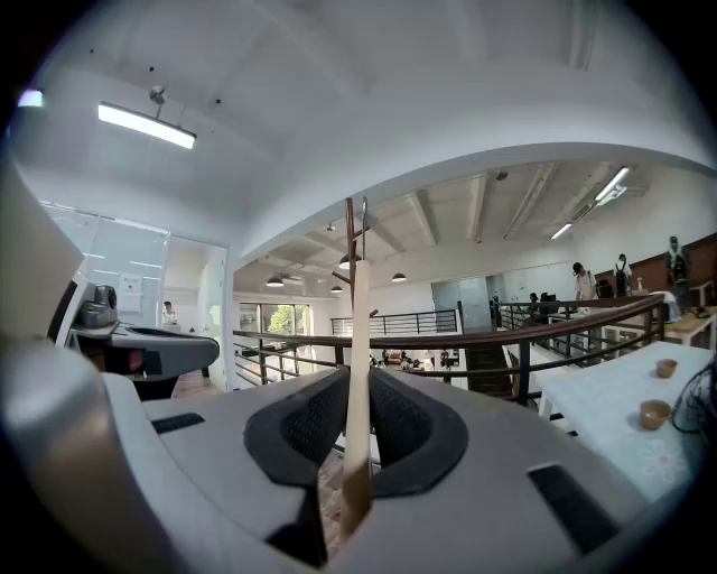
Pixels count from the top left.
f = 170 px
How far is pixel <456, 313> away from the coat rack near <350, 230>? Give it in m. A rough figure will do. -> 5.8 m
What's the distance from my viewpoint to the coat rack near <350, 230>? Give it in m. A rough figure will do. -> 0.8 m
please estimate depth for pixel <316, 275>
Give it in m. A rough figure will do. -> 6.8 m
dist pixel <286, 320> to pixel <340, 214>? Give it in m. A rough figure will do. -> 5.9 m
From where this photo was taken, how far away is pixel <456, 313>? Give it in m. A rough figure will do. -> 5.4 m
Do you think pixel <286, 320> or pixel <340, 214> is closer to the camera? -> Pixel <340, 214>
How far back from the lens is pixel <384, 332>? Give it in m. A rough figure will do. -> 6.7 m
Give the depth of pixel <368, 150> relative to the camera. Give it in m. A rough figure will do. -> 1.4 m
